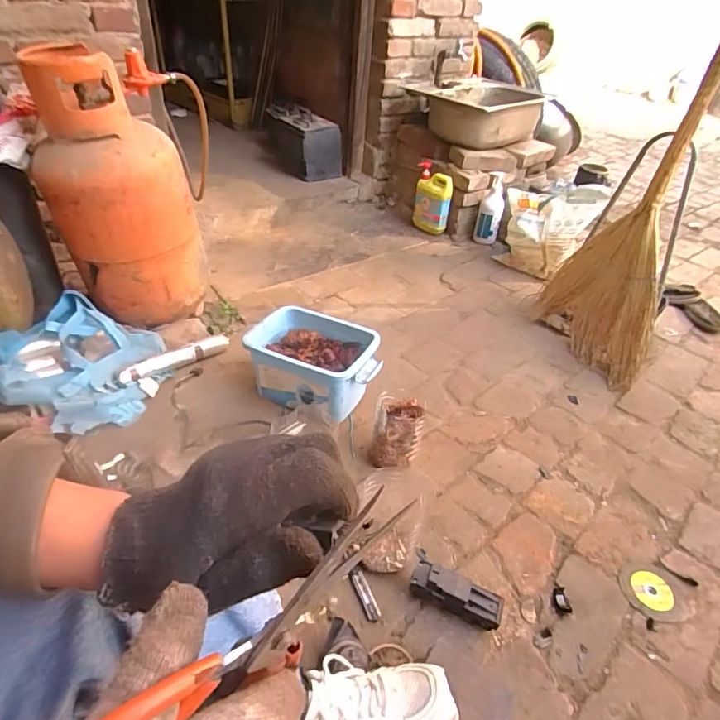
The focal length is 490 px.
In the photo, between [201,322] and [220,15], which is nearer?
[201,322]

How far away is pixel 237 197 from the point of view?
5.890 feet

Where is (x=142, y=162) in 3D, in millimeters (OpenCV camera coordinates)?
(-458, -417, 1034)

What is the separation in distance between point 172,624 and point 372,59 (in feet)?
6.693

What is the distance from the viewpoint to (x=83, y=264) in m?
1.147

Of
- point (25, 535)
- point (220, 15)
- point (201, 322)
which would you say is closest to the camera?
point (25, 535)

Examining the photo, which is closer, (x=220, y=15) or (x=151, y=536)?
(x=151, y=536)

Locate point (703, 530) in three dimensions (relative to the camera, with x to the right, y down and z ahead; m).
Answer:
(0.617, 0.307, 0.881)

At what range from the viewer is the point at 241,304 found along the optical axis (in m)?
1.447

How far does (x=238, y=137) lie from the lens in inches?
95.84

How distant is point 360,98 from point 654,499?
1.738m

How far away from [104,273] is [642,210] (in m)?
1.294

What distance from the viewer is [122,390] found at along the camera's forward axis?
1.064m

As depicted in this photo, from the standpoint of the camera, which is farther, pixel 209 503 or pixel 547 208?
pixel 547 208

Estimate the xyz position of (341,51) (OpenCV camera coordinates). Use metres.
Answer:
(-0.076, -1.263, 2.008)

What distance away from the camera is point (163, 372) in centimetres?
114.4

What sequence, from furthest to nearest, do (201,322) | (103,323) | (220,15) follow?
1. (220,15)
2. (201,322)
3. (103,323)

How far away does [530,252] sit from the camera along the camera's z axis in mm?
1612

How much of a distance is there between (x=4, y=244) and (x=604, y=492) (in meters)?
1.284

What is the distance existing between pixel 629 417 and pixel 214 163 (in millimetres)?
1932

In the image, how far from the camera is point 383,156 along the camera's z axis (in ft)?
6.471

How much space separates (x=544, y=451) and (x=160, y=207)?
0.997 metres

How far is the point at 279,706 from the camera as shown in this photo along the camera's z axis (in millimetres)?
222
